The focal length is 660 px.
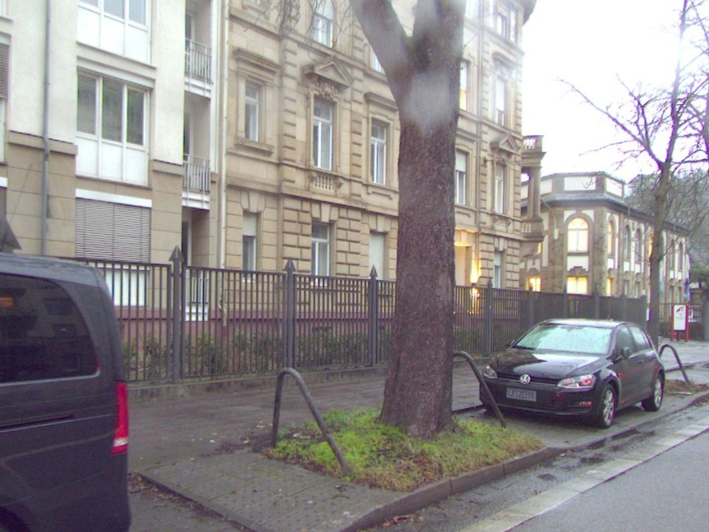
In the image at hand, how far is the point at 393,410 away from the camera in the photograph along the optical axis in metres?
7.13

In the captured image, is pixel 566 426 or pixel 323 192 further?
pixel 323 192

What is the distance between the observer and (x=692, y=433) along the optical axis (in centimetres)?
930

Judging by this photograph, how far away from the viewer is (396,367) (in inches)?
285

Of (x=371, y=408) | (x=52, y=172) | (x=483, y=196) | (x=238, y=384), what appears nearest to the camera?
(x=371, y=408)

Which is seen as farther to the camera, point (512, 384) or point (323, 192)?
point (323, 192)

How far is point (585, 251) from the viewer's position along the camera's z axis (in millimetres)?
42506

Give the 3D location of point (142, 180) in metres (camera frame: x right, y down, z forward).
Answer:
(-5.38, -2.12, 16.27)

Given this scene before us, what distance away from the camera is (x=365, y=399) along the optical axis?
33.6 feet

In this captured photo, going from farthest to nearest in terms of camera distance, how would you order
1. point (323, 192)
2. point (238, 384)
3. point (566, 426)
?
point (323, 192), point (238, 384), point (566, 426)

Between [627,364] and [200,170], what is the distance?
11724 millimetres

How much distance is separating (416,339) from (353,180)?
16084 mm

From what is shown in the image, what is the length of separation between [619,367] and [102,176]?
453 inches

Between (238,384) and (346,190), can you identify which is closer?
(238,384)

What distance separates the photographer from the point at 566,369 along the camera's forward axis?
9389mm

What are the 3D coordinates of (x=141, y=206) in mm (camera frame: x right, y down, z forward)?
(-5337, -1449, 16050)

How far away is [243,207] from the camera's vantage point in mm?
18750

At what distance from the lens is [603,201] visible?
139ft

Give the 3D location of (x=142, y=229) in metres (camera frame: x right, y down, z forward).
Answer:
(-5.33, -0.89, 16.03)

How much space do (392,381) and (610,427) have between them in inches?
150

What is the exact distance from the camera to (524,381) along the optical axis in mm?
9504

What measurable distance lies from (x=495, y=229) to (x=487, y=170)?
2.54 metres

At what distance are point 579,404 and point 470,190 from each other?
20895 mm
